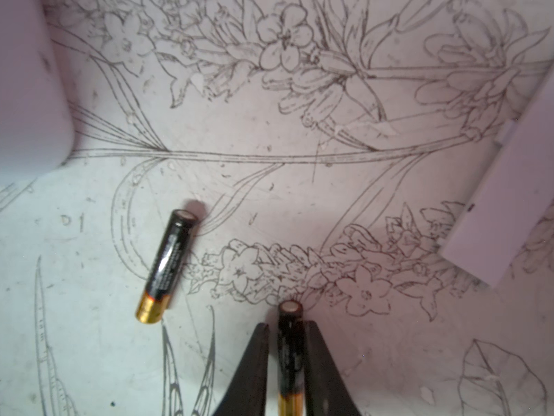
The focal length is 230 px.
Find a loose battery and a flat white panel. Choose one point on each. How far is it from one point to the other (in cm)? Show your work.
Loose battery: pixel (168, 267), depth ≈ 9.0 cm
Flat white panel: pixel (541, 155), depth ≈ 8.4 cm
Gap in the image plane ≈ 14.2 cm
Depth gap = 9.0 − 8.4 = 0.6 cm
Distance = √(gap in the image plane² + depth gap²) = √(14.2² + 0.6²) = 14.2 cm
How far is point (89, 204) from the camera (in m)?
0.098
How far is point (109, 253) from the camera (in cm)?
10.0
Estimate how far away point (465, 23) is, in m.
0.083
